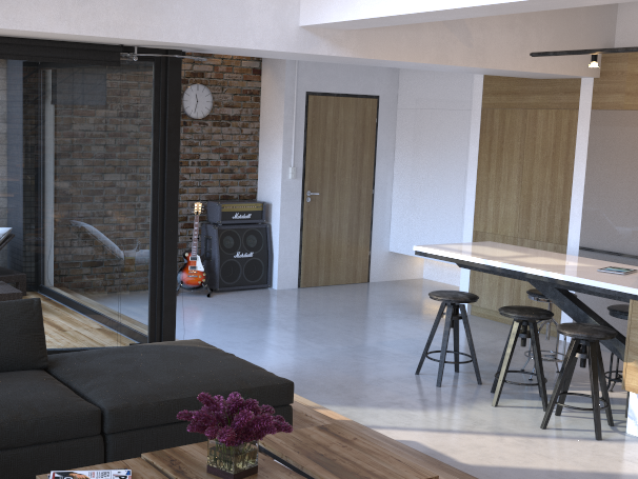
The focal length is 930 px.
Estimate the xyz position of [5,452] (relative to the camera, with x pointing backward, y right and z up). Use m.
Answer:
(-3.76, -1.29, -0.88)

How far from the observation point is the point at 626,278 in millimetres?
6006

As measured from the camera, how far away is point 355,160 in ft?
34.4

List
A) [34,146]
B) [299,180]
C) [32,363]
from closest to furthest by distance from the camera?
[32,363] → [34,146] → [299,180]

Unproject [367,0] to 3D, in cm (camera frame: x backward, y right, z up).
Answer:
(-553, 28, 140)

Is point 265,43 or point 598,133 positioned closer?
point 265,43

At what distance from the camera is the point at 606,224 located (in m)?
7.89

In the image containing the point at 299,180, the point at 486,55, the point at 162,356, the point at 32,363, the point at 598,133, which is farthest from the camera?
the point at 299,180

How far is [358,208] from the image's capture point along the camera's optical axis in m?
10.6

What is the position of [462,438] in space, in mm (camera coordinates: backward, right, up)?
(-5542, 842, -1171)

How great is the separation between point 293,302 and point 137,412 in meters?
5.36

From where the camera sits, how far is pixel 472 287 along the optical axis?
9143mm

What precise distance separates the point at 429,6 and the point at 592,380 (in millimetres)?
2413

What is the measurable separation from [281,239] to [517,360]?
335 centimetres

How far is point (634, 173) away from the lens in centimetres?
767

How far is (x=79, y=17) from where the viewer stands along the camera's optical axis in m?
5.21

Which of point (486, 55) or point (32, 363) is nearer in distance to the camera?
point (32, 363)

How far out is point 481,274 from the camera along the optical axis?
9043mm

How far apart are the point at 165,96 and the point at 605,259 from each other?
397 centimetres

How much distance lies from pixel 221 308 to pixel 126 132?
123 inches

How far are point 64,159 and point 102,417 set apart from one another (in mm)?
2493

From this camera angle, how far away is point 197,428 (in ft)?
10.5

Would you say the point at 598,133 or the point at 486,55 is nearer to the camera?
the point at 486,55
